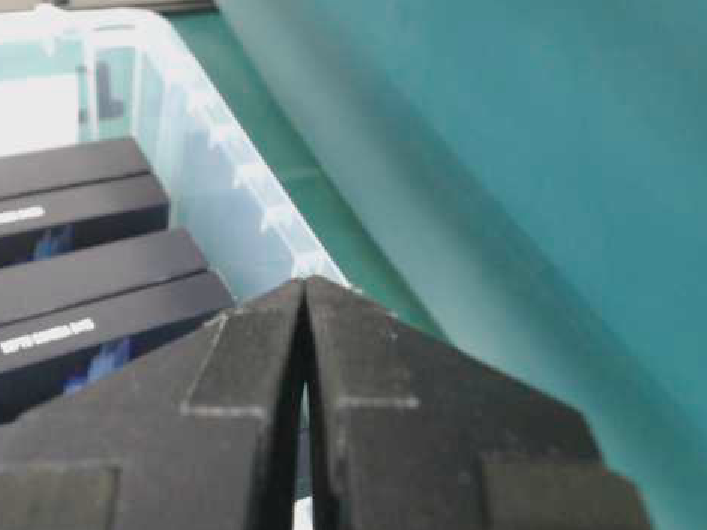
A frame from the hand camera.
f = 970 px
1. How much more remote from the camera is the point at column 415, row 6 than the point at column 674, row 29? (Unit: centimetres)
16.1
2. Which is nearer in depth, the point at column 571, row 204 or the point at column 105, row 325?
point at column 105, row 325
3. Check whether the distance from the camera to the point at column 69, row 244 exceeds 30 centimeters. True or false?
True.
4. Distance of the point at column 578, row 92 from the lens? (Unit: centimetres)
47.1
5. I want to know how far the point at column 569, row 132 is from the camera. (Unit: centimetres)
48.1
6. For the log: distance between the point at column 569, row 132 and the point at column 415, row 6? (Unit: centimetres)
14.8
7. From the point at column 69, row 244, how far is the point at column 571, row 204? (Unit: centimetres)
24.4
